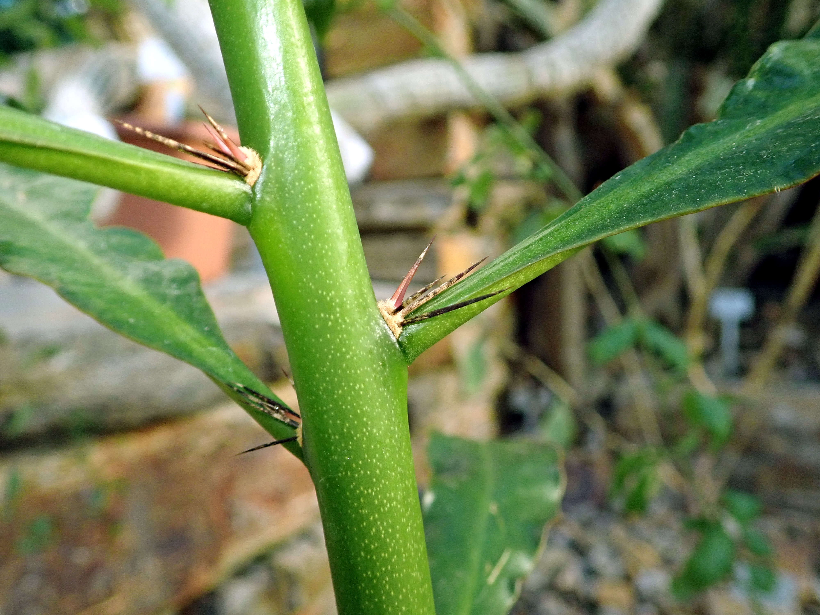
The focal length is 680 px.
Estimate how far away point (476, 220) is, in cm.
73.2
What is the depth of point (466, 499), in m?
0.241
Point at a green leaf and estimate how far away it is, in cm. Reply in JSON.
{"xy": [707, 563], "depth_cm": 44.5}
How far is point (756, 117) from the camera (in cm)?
17.2
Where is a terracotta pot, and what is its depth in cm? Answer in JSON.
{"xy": [173, 219], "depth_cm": 51.1}
